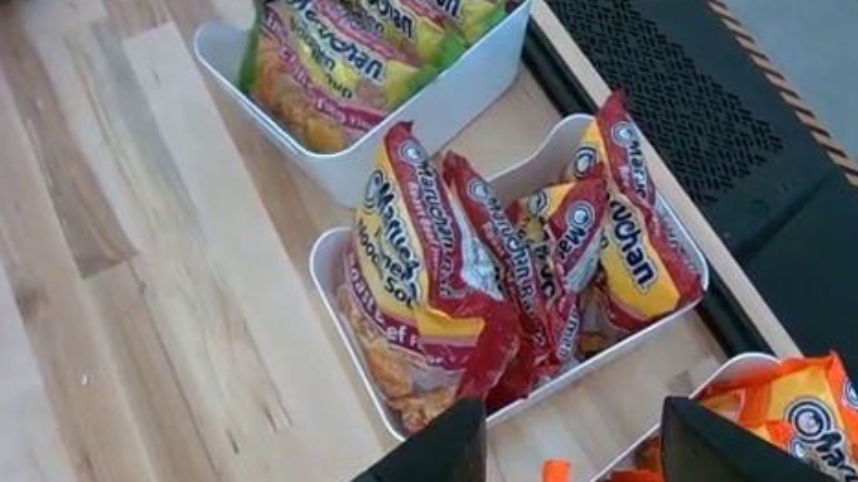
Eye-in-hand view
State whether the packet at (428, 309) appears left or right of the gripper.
Left.

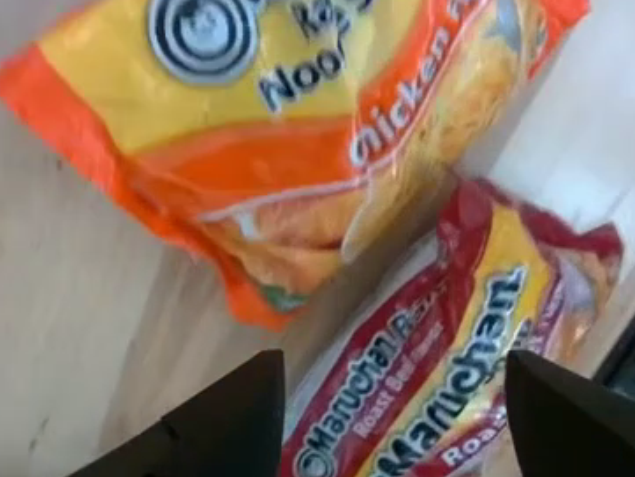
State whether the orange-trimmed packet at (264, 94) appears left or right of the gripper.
Left.

